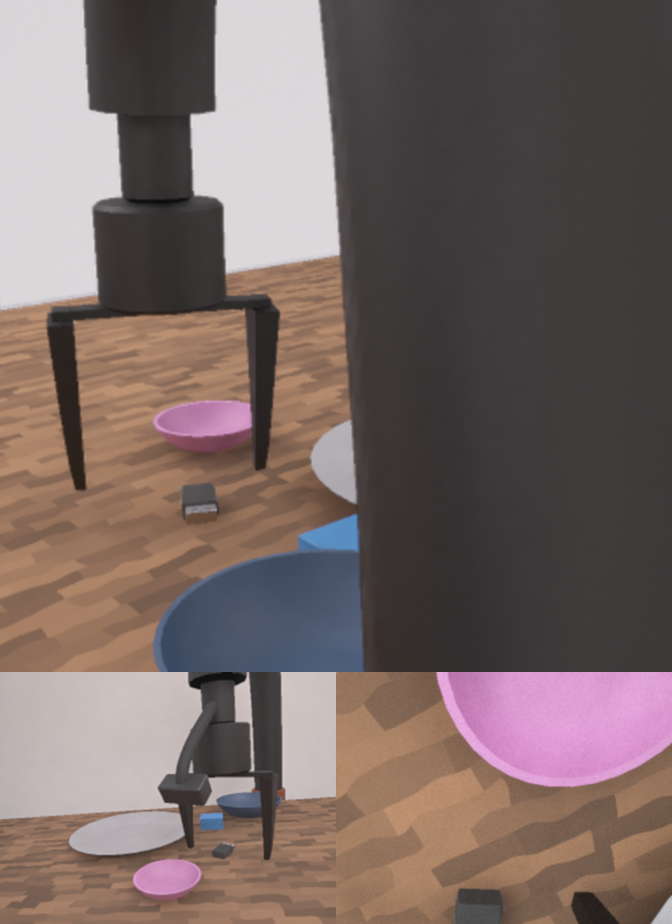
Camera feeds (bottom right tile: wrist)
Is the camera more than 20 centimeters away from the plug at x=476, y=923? No.
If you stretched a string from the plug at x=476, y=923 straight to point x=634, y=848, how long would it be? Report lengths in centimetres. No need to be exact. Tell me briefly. Approximately 8 centimeters.
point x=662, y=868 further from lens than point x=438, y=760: Yes.
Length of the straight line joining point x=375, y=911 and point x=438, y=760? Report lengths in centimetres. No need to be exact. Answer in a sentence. They're about 8 centimeters apart.
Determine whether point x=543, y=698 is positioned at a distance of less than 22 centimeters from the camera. Yes.
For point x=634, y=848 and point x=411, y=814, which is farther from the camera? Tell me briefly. Farther: point x=634, y=848
